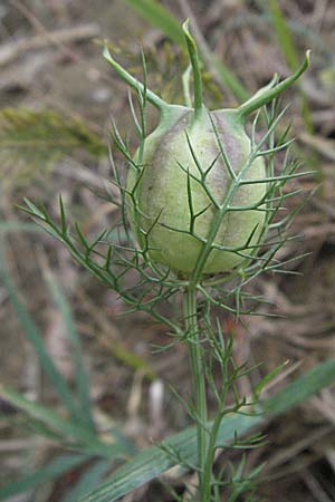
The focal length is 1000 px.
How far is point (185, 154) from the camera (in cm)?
15.8
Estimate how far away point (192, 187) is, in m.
0.158
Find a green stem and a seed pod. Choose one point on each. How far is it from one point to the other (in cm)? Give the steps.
Green stem: pixel (197, 380), depth ≈ 17.5 cm
Seed pod: pixel (199, 180), depth ≈ 15.6 cm
Difference across the image ≈ 3.4 cm
Depth difference = 17.5 - 15.6 = 1.9 cm
Total distance = sqrt(difference across the image^2 + depth difference^2) = sqrt(3.4^2 + 1.9^2) = 3.9 cm
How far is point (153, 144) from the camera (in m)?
0.162
